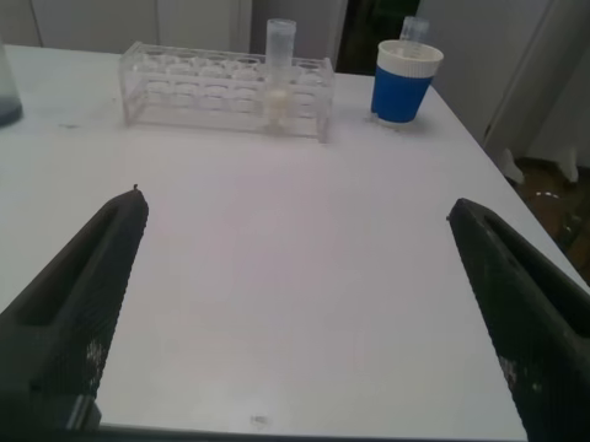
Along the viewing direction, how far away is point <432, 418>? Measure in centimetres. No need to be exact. 24
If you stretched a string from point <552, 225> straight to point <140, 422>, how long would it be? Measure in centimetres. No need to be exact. 176
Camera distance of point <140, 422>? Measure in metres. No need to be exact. 0.21
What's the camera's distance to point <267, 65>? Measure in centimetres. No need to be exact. 44
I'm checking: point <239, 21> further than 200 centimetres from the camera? No
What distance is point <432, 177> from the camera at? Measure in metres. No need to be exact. 0.44
